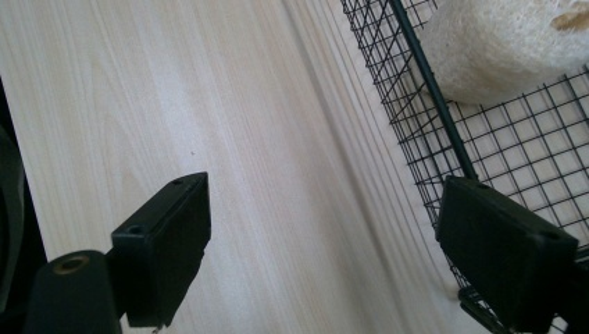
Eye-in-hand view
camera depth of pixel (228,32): 206 mm
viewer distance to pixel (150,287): 65 mm
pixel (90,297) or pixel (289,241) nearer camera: pixel (90,297)
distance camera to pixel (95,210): 202 mm
